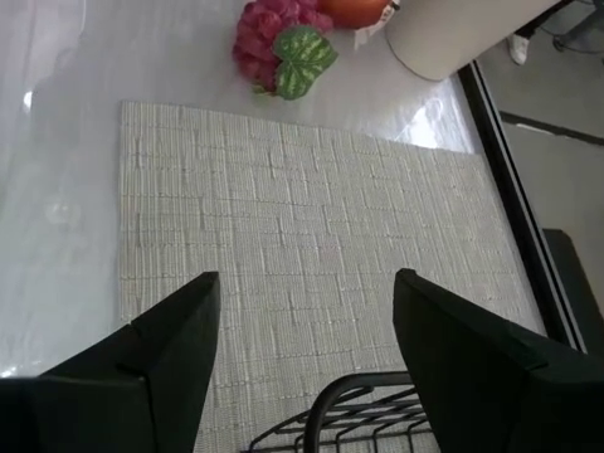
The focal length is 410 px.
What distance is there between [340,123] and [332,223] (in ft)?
0.331

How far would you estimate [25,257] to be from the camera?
0.213 m

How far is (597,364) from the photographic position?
0.216ft

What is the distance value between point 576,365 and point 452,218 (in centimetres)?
33.4

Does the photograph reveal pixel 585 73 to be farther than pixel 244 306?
Yes

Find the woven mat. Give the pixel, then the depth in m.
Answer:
[305, 215], 0.309 m

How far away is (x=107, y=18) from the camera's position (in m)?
0.298

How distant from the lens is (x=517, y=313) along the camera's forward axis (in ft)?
1.221

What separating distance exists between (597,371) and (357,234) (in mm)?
263

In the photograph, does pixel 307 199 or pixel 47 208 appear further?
pixel 307 199

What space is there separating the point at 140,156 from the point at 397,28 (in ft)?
1.017

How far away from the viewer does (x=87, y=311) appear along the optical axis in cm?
21.7

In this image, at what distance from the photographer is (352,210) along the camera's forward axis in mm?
333

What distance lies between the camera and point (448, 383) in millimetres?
84

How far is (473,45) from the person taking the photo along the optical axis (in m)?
0.408

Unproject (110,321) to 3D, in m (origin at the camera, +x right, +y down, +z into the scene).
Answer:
(-0.106, 0.053, 0.220)

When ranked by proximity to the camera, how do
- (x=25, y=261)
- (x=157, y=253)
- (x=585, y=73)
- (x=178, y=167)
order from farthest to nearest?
(x=585, y=73), (x=178, y=167), (x=157, y=253), (x=25, y=261)

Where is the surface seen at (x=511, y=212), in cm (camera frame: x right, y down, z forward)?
(20.9, -1.4, 42.0)
